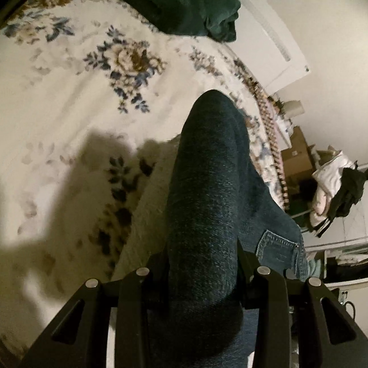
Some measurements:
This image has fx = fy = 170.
1. What depth does the camera see the spot at column 323, row 85 at in inches?
roughly 40.5 inches
2. I want the one farther from the camera, the spot at column 61, row 224 or the spot at column 282, row 202.
the spot at column 282, row 202
3. From this vantage point, how far off is the spot at column 106, row 97 in inches?
roughly 9.4 inches
4. Depth of the spot at column 174, row 177 from the viewer in inches?
roughly 4.3 inches
5. The spot at column 282, row 202 to the spot at column 323, row 85, how far in inches?
roughly 54.0 inches
6. When you look at this photo, can you tell me which of the two, the spot at column 108, row 160 or the spot at column 147, row 50, is positioned farther away from the camera that took it?
the spot at column 147, row 50
